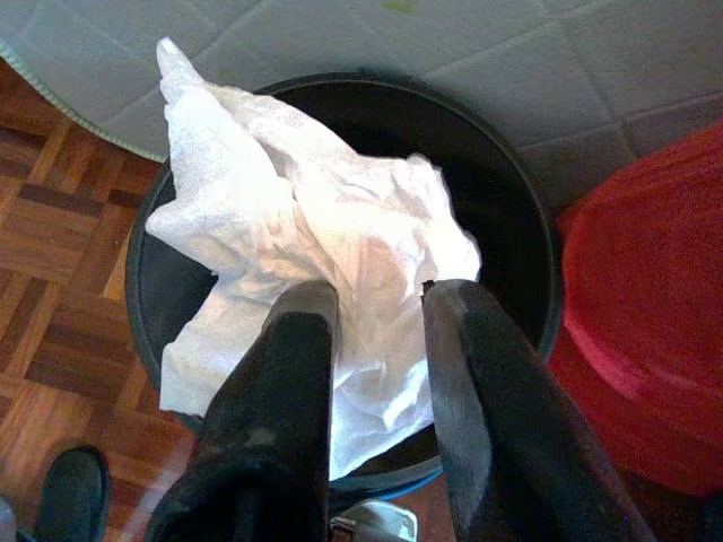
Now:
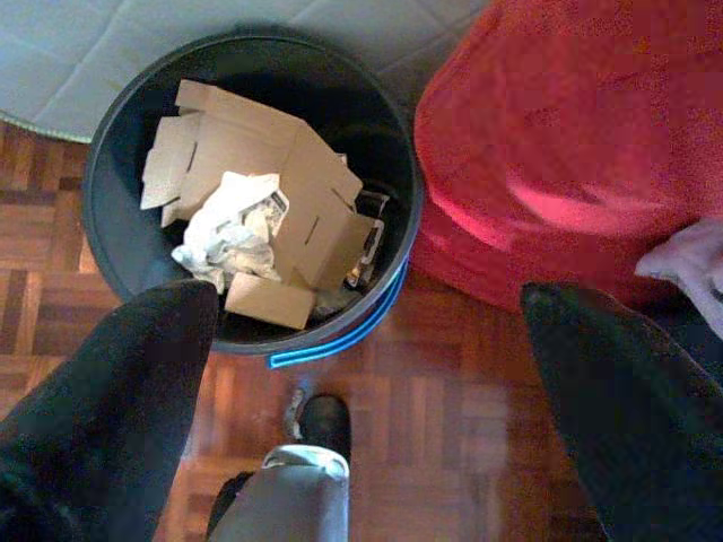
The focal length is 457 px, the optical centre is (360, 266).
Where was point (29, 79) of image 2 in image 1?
[110, 83]
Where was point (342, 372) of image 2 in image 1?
hidden
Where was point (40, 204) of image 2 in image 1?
[83, 213]
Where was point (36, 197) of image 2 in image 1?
[82, 204]
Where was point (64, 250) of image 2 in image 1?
[94, 267]
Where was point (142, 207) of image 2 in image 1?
hidden
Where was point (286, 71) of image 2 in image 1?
[402, 130]
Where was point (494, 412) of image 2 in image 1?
out of view
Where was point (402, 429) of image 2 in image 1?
out of view
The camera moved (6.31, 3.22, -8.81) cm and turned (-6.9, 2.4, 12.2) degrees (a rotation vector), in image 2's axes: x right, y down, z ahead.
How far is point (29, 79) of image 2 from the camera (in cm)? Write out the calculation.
Same point in image 1: (110, 83)
Lens distortion: small
With the camera's turn undone = (110, 83) rotated by (6.9, -2.4, -12.2) degrees = (29, 75)
Parallax in y = 75 - 79 = -4 px, too small to triangulate
Estimated depth ~ 50.0 cm
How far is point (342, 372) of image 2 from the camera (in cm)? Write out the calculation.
Same point in image 1: hidden, so can't triangulate
Estimated depth ~ 64.9 cm
